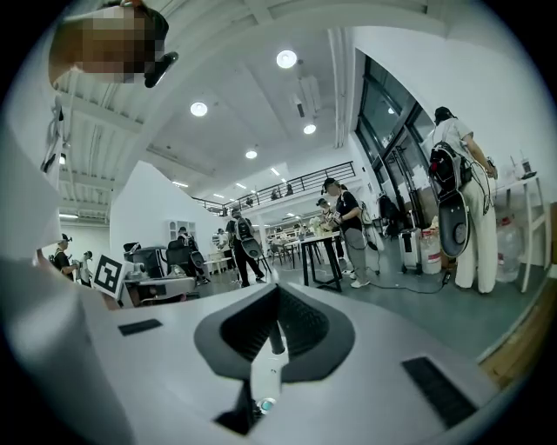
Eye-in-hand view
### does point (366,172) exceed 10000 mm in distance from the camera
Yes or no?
No.

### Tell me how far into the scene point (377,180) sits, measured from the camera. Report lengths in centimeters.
405 cm.

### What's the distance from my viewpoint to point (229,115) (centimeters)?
393 cm.

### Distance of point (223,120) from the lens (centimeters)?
406 cm.

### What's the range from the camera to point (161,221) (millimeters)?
2913 mm.

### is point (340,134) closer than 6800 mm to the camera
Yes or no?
Yes.

